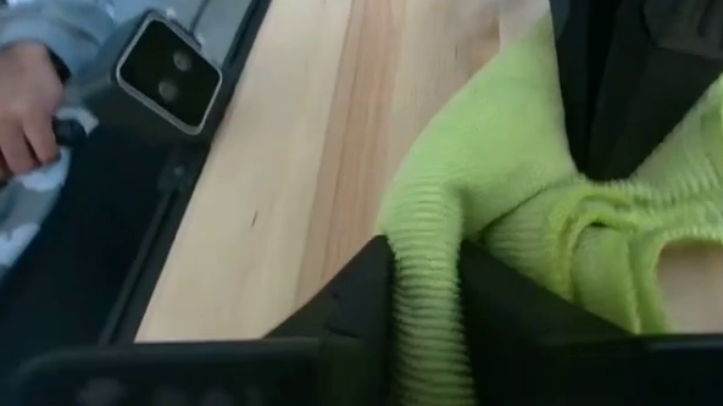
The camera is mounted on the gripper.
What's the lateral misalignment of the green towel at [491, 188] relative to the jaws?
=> Right 0.6 in
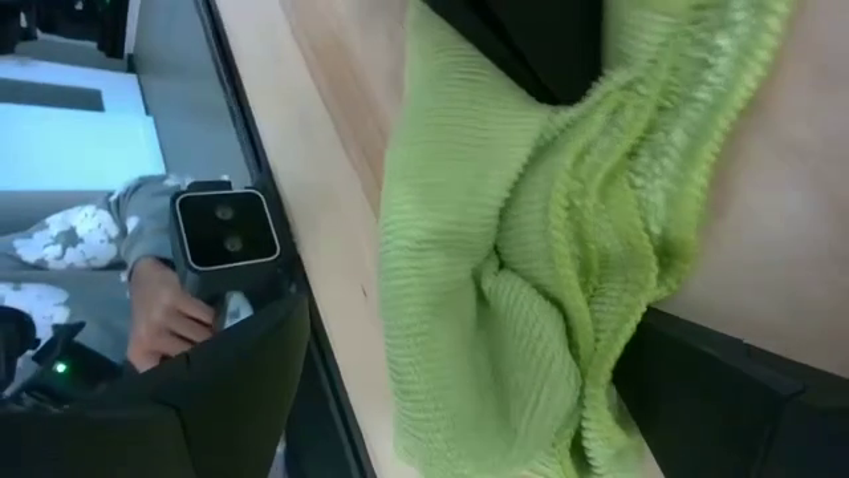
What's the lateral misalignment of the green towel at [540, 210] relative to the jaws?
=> Right 0.7 in
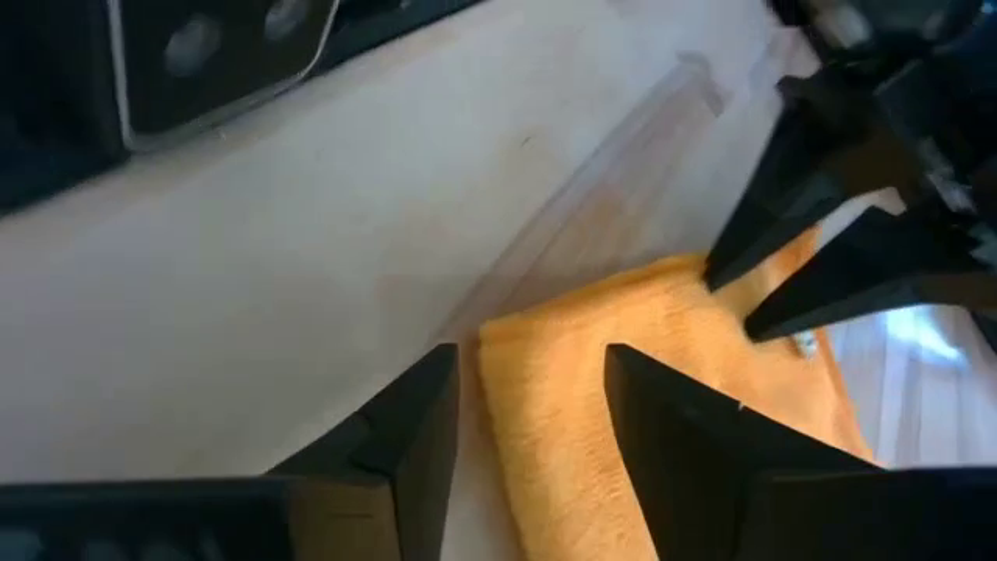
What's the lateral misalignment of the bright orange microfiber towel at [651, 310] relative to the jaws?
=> Right 1.6 in
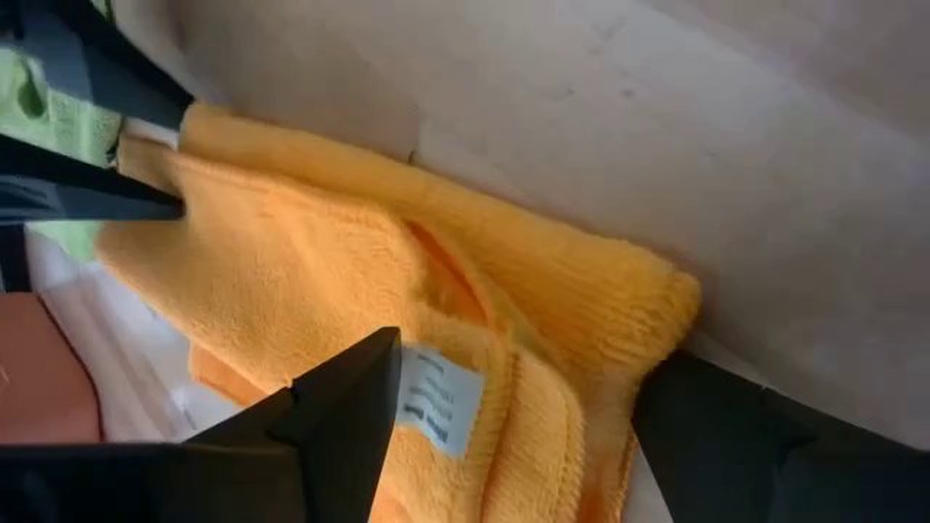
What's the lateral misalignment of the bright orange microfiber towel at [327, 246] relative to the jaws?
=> Left 2.0 in
